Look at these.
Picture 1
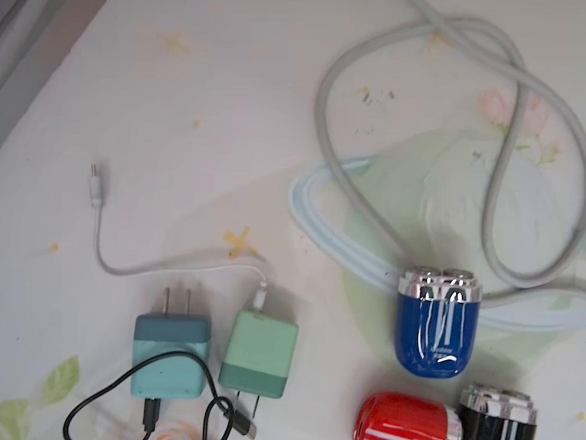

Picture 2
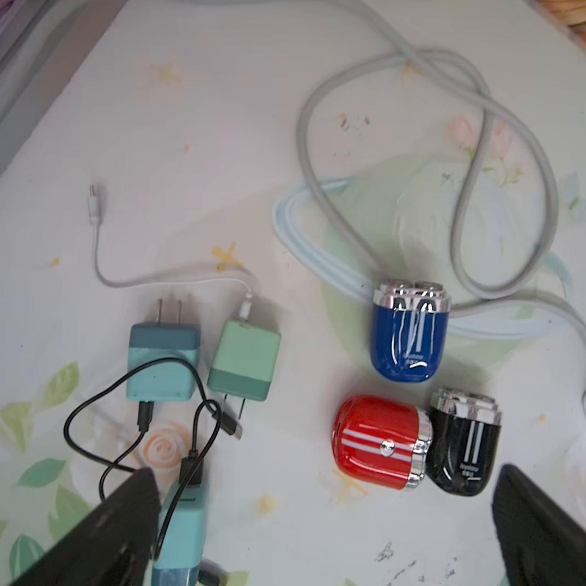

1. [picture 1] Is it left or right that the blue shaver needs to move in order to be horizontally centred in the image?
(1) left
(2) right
(1) left
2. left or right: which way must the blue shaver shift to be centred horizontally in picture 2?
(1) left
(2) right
(1) left
